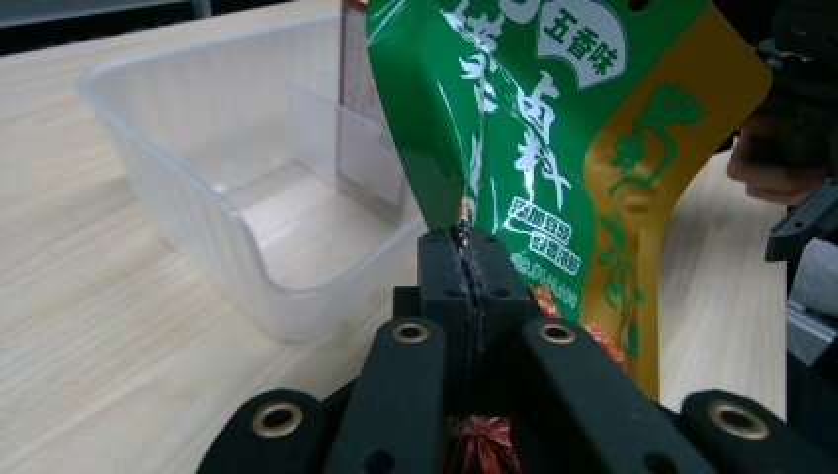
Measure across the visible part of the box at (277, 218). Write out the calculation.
Actual span: about 16.8 cm
Opposite edges: (206, 42), (323, 332)
Apparent span = sqrt((323 - 206)^2 + (332 - 42)^2) = 313 px
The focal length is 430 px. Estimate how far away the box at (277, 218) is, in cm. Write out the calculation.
Distance = focal length * actual span / apparent span = 430 * 16.8 / 313 = 23.1 cm
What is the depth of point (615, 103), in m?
0.152
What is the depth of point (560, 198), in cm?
14.4
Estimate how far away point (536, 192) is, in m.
0.139
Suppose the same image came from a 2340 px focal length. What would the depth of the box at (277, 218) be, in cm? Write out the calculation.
Distance = focal length * actual span / apparent span = 2340 * 16.8 / 313 = 125.6 cm
